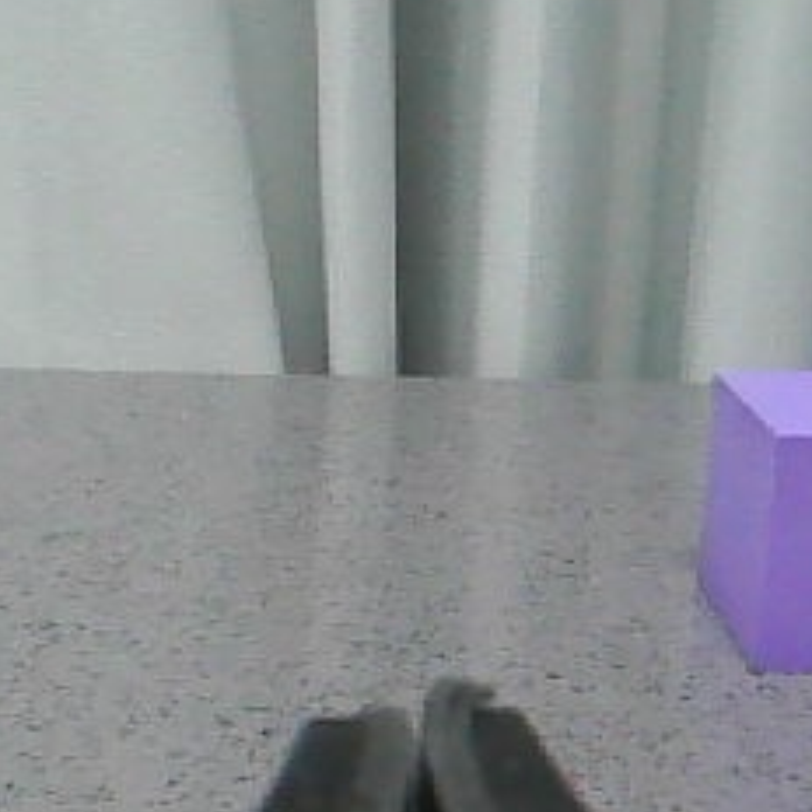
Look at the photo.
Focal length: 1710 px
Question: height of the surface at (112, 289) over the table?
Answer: 32 millimeters.

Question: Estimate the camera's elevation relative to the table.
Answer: 171 millimeters.

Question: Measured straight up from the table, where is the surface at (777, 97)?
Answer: 111 millimeters.

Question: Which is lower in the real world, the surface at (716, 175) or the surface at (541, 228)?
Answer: The surface at (541, 228).

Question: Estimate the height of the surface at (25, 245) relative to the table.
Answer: 48 millimeters.

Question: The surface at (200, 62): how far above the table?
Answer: 119 millimeters.

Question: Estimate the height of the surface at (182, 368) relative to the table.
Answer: 0 millimeters.

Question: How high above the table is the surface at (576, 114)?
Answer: 101 millimeters.

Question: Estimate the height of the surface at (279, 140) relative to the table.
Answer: 88 millimeters.

